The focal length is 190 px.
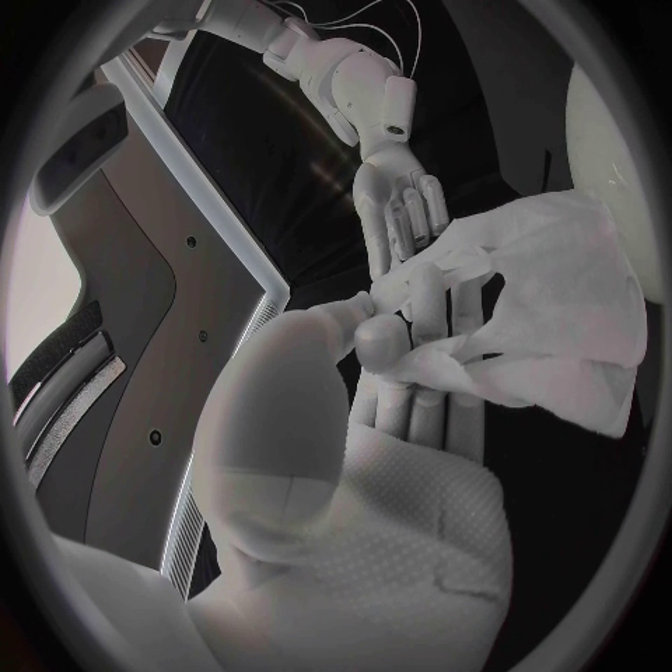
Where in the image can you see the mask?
[559, 294]

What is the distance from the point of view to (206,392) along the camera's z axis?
0.97 meters
